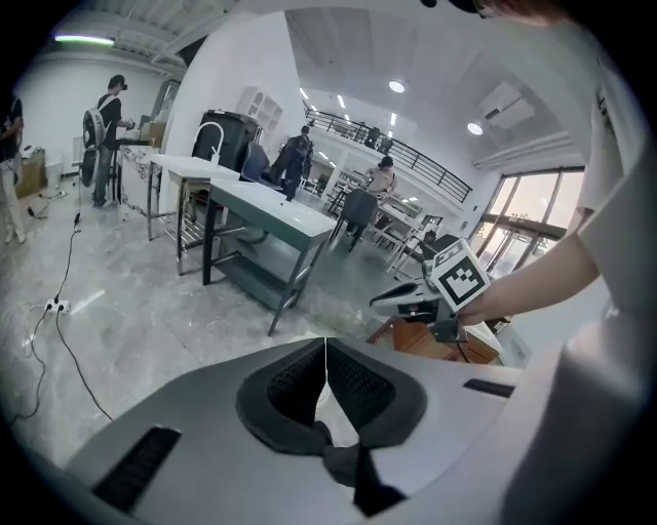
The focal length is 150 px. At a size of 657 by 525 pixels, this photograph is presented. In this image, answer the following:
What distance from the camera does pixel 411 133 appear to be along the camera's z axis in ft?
14.33

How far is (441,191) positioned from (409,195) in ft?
4.31

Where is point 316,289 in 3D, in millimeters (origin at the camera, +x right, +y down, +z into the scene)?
(-61, 211, 1181)

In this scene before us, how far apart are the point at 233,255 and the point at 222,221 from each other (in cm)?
31.5

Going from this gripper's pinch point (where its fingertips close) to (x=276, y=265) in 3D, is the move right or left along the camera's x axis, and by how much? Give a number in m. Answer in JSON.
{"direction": "left", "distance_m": 0.298}

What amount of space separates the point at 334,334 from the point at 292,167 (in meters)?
2.50

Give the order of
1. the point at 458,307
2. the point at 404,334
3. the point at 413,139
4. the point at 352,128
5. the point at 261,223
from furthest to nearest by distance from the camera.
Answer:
the point at 352,128, the point at 413,139, the point at 404,334, the point at 261,223, the point at 458,307

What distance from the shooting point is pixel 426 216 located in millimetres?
5394

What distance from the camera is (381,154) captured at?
4.91m

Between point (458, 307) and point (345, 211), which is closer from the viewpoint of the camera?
point (458, 307)

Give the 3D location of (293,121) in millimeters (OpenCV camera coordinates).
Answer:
(-806, -3620, 3119)

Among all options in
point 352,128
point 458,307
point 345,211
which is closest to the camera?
point 458,307

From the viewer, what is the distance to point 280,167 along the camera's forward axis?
6.781 ft

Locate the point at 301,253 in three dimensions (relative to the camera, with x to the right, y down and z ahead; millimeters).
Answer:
(-102, -38, 670)

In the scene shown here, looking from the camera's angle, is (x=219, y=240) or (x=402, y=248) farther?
(x=402, y=248)

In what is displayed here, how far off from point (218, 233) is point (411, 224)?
6.941 ft

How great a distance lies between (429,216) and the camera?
5.36 m

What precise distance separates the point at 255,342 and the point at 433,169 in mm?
7248

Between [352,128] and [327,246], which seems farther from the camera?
[352,128]

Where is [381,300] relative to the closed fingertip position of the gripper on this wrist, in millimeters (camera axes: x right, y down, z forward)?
(95, 17, 158)

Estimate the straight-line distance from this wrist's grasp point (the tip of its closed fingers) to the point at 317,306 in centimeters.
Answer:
116.2

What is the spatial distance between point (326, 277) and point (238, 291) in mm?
746

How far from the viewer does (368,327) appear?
1162mm

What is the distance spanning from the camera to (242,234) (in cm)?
103.1

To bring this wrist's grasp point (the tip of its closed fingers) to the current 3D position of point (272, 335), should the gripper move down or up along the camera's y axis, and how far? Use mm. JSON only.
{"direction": "down", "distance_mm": 446}

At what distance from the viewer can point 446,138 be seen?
394.7 cm

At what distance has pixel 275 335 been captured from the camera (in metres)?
0.98
